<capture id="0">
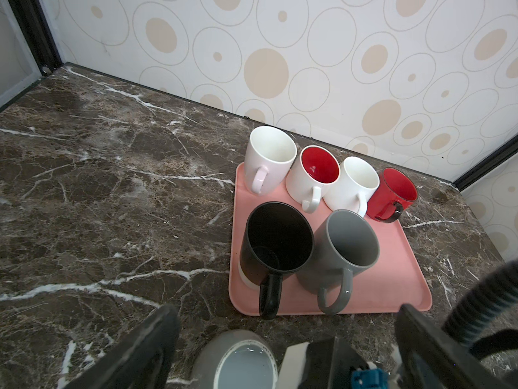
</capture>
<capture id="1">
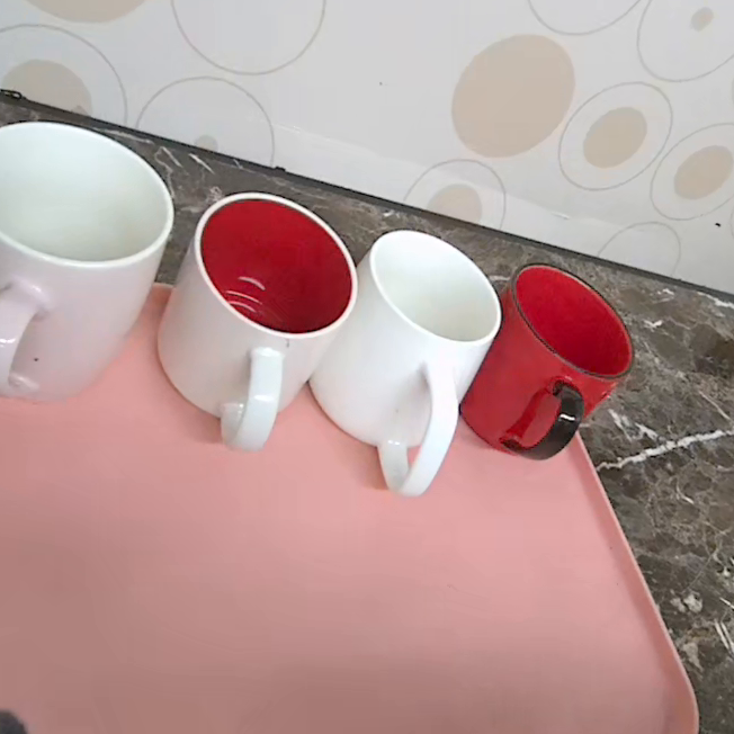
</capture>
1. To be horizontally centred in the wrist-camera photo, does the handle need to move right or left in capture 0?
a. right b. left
b
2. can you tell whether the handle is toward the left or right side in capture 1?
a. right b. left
b
